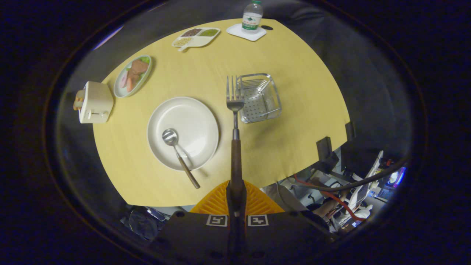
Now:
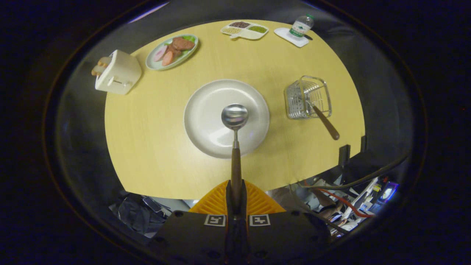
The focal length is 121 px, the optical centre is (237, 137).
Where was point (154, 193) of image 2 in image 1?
[149, 202]
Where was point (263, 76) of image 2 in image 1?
[213, 83]
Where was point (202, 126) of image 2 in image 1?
[166, 143]
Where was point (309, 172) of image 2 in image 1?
[281, 173]
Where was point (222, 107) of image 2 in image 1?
[178, 123]
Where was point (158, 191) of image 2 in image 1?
[151, 201]
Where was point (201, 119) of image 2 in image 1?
[163, 136]
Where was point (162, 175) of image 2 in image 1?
[149, 187]
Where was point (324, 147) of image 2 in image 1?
[294, 145]
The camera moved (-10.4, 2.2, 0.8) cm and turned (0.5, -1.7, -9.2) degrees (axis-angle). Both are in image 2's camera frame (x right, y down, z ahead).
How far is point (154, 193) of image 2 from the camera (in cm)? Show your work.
Same point in image 1: (149, 202)
Lens distortion: too large to triangulate
Depth ≈ 31.5 cm
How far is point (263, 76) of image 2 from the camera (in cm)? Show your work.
Same point in image 1: (213, 83)
Lens distortion: too large to triangulate
Depth ≈ 29.5 cm
